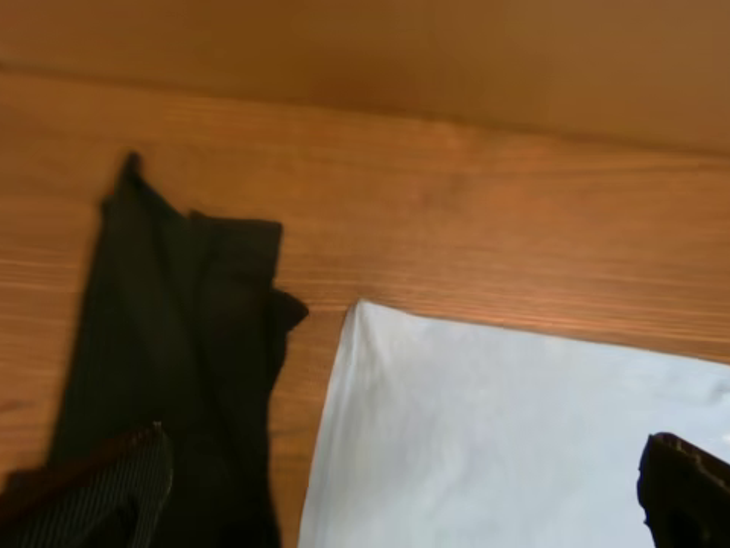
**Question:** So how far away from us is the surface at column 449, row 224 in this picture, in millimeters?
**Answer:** 387 mm.

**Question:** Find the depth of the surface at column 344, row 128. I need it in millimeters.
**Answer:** 410 mm.

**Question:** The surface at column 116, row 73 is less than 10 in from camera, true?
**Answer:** No.

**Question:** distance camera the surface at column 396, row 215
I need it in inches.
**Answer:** 15.3 in.

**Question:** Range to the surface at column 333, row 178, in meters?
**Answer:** 0.398 m.

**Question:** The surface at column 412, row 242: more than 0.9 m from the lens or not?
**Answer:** No.

